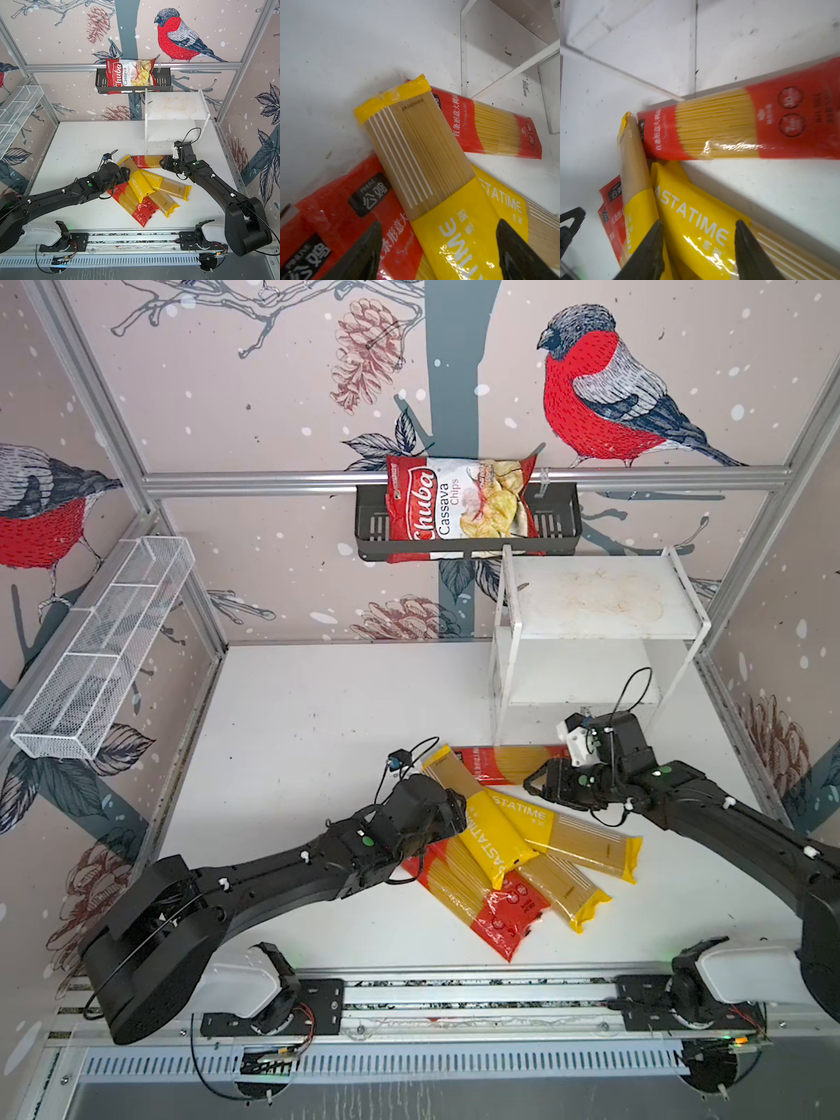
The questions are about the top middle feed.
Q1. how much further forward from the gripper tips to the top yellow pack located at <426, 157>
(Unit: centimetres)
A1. About 7.6 cm

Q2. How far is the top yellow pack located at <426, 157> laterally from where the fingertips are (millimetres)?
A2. Left by 11 mm

